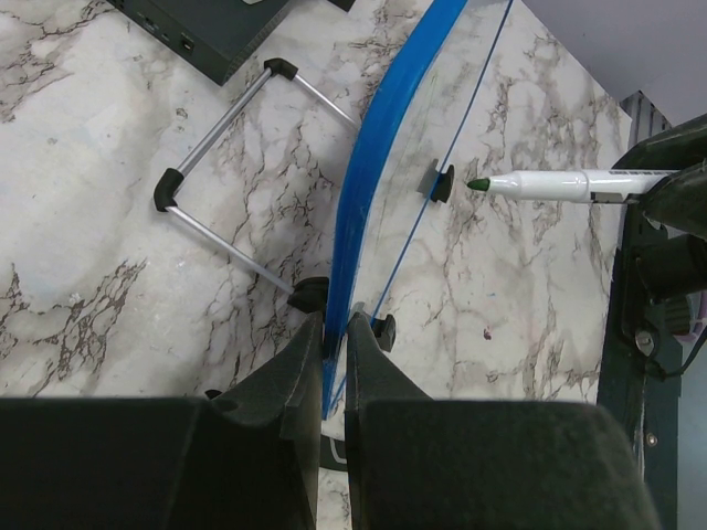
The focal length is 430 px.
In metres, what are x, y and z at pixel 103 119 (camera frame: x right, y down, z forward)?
(-0.147, -0.087, 0.248)

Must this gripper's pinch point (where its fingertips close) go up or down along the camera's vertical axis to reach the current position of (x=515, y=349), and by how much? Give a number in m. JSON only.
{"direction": "down", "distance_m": 0.047}

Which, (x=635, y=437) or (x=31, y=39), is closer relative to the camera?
(x=31, y=39)

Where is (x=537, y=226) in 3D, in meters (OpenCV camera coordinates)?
(0.178, -0.043, 0.425)

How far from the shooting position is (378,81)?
0.374m

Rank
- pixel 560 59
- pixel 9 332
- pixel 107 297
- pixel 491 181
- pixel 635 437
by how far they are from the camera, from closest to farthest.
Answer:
pixel 491 181
pixel 9 332
pixel 107 297
pixel 635 437
pixel 560 59

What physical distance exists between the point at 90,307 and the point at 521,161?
402 millimetres

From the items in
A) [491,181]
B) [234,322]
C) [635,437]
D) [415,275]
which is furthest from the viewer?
[635,437]

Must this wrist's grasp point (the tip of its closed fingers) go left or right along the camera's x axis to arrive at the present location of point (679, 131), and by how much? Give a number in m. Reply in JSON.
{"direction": "right", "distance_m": 0.104}

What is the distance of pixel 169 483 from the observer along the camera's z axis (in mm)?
31

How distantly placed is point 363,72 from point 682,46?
47.5cm

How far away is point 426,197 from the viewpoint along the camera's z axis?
14.16 inches

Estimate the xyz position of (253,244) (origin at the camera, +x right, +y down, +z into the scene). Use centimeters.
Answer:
(-6.5, -1.6, 27.1)

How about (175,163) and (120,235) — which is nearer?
(120,235)

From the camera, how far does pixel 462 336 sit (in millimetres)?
335

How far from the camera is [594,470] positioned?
0.097ft

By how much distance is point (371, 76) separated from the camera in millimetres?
370

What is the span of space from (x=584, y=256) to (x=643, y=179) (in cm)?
36.2

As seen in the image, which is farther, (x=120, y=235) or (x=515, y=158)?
(x=515, y=158)

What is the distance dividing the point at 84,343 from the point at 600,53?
0.694 metres

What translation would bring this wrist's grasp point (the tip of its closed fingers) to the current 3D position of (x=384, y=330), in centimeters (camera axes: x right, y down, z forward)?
(2.4, 1.9, 12.6)

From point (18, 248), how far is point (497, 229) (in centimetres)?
34.8

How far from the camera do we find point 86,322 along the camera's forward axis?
21.5cm

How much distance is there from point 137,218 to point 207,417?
0.236 m

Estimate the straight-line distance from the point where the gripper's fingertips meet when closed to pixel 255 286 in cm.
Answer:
12.8

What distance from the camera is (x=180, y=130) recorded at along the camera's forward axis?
10.61 inches

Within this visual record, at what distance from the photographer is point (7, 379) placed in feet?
0.636
